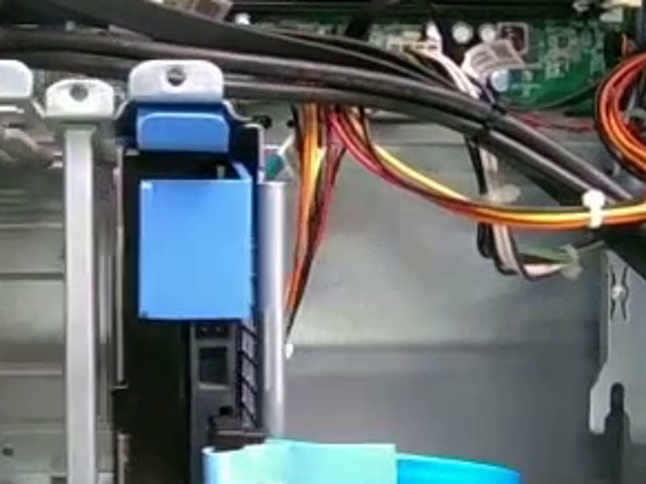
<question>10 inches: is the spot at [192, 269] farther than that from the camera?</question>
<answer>no</answer>
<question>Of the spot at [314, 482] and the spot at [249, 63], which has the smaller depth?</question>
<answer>the spot at [314, 482]</answer>
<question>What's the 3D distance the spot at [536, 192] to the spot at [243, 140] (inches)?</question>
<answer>5.2 inches</answer>
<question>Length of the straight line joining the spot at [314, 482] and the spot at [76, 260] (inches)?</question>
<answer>2.4 inches</answer>
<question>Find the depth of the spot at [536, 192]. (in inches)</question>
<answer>11.1 inches</answer>
